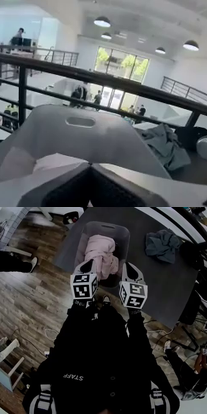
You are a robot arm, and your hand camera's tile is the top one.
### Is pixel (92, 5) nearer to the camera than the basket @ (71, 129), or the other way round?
basket @ (71, 129)

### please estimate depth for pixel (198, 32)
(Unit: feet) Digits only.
15.2

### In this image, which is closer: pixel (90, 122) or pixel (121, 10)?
pixel (90, 122)

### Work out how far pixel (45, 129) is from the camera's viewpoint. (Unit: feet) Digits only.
1.1

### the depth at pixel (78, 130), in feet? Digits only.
1.2

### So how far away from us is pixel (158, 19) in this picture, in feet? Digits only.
15.7

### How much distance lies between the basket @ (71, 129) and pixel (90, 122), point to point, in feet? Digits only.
0.2

